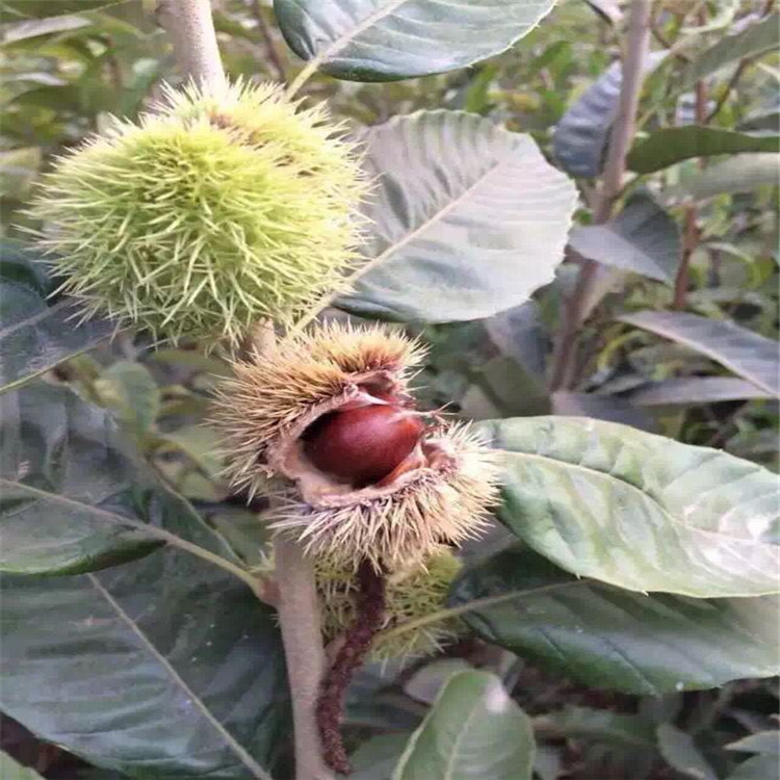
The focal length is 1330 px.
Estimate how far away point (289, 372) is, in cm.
25.7
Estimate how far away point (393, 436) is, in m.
0.26
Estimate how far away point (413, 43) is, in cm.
28.7
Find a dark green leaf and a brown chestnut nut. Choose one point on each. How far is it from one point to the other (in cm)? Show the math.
Dark green leaf: pixel (458, 219), depth ~ 32.1 cm
Brown chestnut nut: pixel (363, 442), depth ~ 25.9 cm
Offset across the image ~ 5.6 cm
Depth offset = 32.1 - 25.9 = 6.2 cm
Distance = sqrt(offset across the image**2 + depth offset**2) = sqrt(5.6**2 + 6.2**2) = 8.4 cm
